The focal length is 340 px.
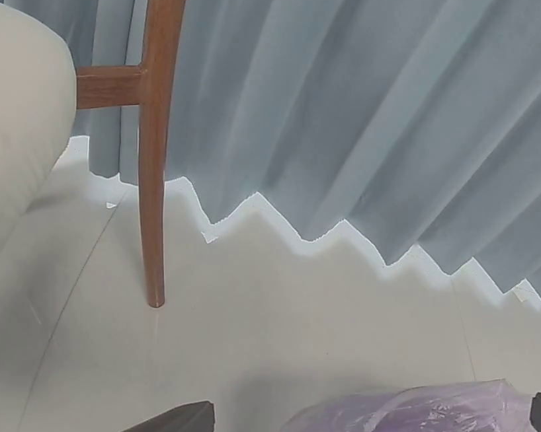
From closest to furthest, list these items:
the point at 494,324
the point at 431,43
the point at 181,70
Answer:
1. the point at 431,43
2. the point at 181,70
3. the point at 494,324

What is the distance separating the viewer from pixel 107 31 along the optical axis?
0.453 m

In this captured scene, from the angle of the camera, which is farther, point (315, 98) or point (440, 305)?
point (440, 305)

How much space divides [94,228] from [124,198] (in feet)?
0.296

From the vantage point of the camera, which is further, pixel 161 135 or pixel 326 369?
pixel 326 369

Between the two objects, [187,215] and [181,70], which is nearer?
[181,70]

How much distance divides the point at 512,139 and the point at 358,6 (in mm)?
373

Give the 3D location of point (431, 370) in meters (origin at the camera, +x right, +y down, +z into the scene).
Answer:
(0.319, 0.324, 0.609)

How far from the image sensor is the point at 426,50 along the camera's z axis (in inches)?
16.33

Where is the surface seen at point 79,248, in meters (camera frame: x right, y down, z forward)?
(-0.339, 0.052, 0.592)

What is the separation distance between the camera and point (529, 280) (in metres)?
0.798

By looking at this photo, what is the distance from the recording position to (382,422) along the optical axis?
285 mm

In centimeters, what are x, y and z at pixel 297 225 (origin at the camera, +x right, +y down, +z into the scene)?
(5.5, 2.0, 71.4)

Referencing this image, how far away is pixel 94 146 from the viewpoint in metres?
0.591

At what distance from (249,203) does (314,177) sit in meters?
0.188

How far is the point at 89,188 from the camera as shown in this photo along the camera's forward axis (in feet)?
2.239

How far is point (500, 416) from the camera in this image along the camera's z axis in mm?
292

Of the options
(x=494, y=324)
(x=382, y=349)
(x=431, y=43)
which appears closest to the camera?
(x=431, y=43)

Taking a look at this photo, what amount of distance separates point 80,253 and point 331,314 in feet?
1.539

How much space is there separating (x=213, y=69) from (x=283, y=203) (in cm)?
30.5

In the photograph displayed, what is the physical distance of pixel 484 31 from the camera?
426 millimetres

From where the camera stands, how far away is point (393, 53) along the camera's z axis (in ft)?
1.455

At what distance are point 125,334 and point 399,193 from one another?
1.806 feet
